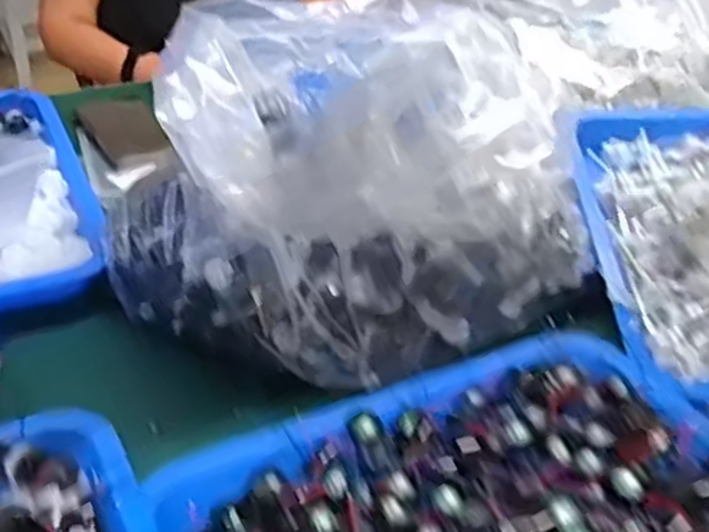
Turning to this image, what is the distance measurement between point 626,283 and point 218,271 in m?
0.281

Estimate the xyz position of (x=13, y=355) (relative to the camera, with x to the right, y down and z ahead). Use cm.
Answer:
(-21.9, 5.8, 53.5)

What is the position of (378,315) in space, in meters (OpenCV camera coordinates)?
(0.015, 0.031, 0.538)

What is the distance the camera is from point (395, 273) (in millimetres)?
545

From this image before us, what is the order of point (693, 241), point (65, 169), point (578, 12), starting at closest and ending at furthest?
point (693, 241), point (65, 169), point (578, 12)

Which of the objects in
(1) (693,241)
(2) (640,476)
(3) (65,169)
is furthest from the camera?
(3) (65,169)

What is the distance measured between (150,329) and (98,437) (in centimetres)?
13.4

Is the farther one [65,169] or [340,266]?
[65,169]

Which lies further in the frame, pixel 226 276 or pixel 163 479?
pixel 226 276

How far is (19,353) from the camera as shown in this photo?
53.7cm

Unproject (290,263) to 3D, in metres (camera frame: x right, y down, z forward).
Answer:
(-0.038, -0.002, 0.504)

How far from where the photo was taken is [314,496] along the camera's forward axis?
1.480 feet

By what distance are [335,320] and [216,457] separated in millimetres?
112

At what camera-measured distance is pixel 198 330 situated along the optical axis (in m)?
0.559

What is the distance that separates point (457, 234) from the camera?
547mm

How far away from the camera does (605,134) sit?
0.750 m

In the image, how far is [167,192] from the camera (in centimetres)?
57.7

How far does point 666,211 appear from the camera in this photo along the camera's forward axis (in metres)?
0.647

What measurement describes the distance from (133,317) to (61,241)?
106mm

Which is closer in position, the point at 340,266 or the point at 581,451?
the point at 581,451

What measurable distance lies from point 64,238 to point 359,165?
272mm

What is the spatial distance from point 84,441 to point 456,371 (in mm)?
221

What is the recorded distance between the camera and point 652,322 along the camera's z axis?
22.46 inches
